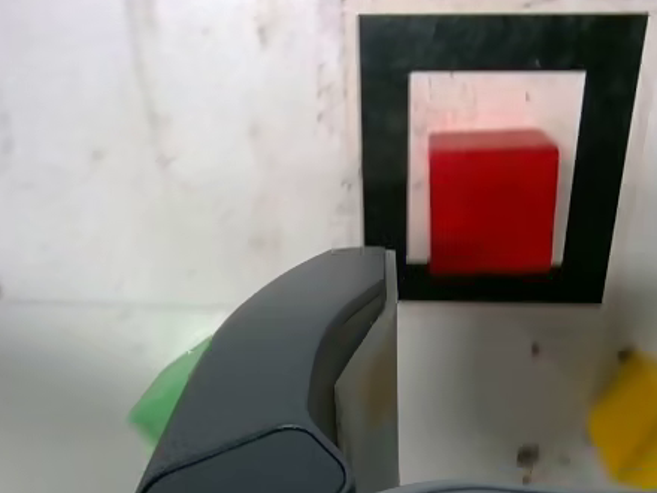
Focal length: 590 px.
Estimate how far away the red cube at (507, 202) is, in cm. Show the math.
Physical size ≈ 3.9 cm
Opposite edges: (430, 202), (554, 202)
Size in the image = 554 − 430 = 124 px
Distance = focal length × physical size ÷ size in the image = 590 × 3.9 ÷ 124 = 18.6 cm
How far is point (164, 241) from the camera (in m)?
0.236
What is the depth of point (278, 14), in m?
0.197
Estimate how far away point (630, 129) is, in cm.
20.5
